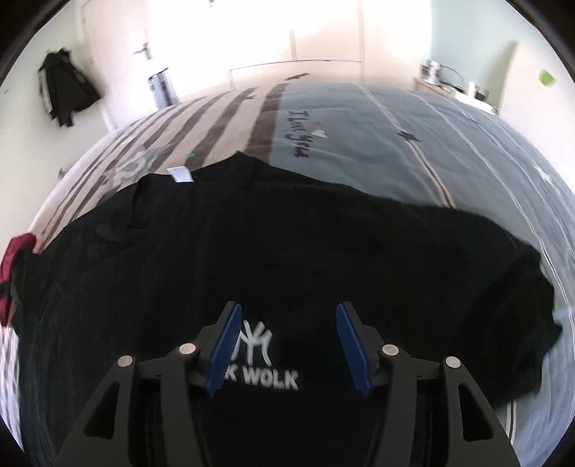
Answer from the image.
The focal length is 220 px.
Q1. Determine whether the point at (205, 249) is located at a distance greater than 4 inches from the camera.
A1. Yes

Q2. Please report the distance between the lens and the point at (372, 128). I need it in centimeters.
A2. 32.5 centimeters

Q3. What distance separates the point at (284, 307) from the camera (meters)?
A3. 0.151 meters

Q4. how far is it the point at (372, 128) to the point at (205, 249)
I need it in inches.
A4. 13.3 inches

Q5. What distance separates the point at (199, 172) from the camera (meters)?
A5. 0.260 meters

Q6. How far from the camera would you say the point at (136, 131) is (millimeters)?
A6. 527 millimeters

